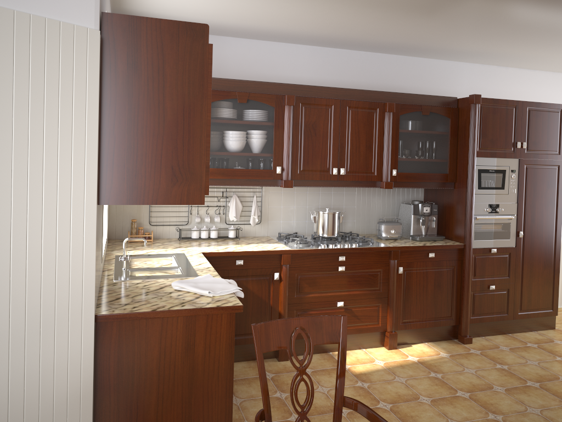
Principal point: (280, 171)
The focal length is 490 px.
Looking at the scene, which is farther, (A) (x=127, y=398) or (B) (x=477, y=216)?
(B) (x=477, y=216)

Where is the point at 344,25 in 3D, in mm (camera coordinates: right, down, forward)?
(457, -1059, 3497)

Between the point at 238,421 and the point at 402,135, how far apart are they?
2428 millimetres

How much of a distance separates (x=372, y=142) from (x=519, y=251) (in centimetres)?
166

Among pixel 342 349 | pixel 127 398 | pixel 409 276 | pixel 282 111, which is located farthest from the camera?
pixel 409 276

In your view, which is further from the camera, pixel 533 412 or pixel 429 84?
pixel 429 84

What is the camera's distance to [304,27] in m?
3.60

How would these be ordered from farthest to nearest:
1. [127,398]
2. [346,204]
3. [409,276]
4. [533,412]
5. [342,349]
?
[346,204], [409,276], [533,412], [127,398], [342,349]

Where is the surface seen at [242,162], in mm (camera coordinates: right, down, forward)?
(-279, -67, 3545)

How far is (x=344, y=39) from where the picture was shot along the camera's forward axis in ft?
12.9

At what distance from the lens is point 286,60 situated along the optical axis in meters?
4.10

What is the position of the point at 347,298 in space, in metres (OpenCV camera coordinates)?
(0.51, 0.96, 3.71)

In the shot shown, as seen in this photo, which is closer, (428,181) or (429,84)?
(428,181)

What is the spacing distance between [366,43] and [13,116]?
3.01 metres

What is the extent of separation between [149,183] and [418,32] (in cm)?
250

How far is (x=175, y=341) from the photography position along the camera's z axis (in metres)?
2.07

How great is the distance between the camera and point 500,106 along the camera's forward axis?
410cm

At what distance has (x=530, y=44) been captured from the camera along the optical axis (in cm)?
390

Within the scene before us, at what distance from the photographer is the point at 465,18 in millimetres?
3252

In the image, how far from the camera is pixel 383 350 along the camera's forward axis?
3773 millimetres

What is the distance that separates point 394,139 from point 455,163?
24.5 inches

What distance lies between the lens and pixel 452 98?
4102mm

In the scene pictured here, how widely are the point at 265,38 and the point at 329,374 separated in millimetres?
2598
